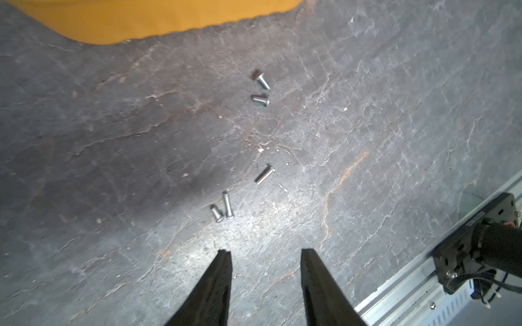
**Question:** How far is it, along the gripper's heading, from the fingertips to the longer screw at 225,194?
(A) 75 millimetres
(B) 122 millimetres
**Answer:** A

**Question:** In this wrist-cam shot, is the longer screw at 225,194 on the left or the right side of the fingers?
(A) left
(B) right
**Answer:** A

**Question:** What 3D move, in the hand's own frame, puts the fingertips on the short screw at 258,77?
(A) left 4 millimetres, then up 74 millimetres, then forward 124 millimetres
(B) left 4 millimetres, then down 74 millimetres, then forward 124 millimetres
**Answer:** A

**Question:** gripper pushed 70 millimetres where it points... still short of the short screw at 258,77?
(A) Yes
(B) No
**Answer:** A

